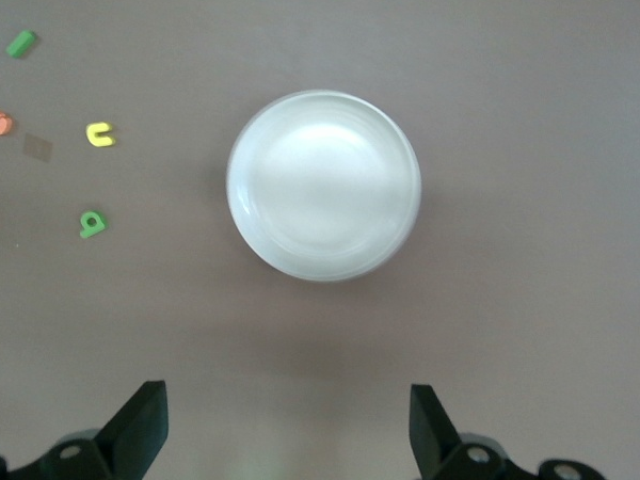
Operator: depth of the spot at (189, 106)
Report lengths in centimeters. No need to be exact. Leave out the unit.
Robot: 43
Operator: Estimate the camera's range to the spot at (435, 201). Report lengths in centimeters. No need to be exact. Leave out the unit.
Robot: 46
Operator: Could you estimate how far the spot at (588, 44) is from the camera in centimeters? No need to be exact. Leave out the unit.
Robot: 41
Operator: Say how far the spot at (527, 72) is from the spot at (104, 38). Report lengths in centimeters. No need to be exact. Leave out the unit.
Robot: 43
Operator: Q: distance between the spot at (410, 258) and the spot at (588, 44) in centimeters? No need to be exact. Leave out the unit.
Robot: 28
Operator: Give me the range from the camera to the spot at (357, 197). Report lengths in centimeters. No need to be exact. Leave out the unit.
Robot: 45
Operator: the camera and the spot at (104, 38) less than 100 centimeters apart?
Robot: yes
